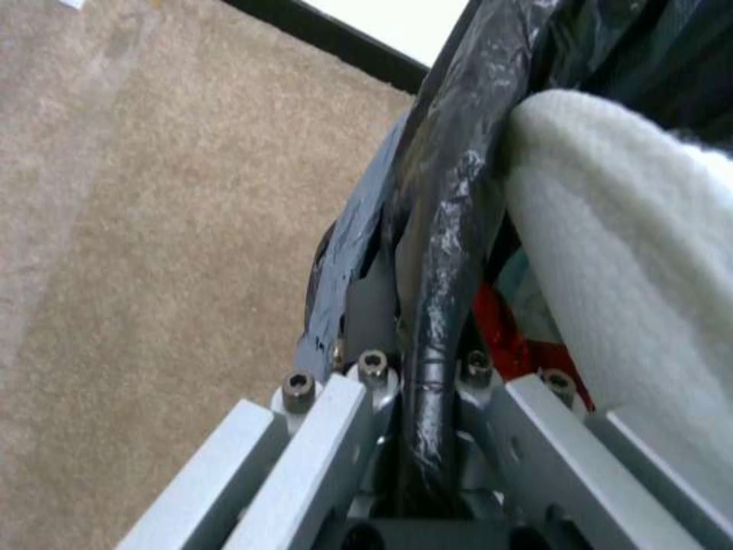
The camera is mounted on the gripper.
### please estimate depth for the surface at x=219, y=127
53.5cm

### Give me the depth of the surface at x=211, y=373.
42.5cm

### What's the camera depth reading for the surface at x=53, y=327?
38.2cm

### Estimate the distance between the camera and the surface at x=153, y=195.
46.6cm

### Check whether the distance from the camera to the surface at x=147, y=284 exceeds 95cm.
no

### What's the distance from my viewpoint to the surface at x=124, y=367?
39.4cm

